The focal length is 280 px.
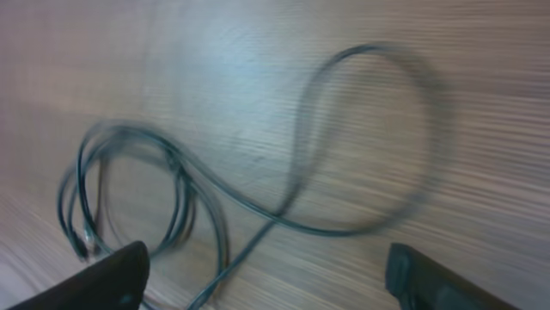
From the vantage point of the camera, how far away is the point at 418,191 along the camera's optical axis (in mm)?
146

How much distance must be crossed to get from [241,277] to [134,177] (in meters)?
0.132

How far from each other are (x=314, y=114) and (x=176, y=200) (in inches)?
5.25

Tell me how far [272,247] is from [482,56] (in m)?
0.158

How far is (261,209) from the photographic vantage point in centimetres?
18.9

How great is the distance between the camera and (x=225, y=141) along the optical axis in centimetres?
20.1

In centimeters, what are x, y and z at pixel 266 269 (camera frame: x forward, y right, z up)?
(19.1, -0.4, -7.9)

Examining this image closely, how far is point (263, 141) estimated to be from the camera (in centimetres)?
18.7

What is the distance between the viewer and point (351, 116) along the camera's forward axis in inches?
6.30

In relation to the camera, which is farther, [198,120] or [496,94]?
[198,120]

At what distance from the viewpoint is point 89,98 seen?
0.903 feet

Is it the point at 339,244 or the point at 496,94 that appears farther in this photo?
the point at 339,244

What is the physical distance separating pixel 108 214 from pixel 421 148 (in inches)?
10.84

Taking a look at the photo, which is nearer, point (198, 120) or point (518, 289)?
point (518, 289)

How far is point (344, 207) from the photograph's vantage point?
16.4cm

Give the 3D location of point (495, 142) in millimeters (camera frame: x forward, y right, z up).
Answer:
(130, 105, 6)

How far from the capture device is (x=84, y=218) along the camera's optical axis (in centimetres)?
28.5

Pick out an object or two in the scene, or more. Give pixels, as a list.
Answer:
- blurred cables (302, 172)
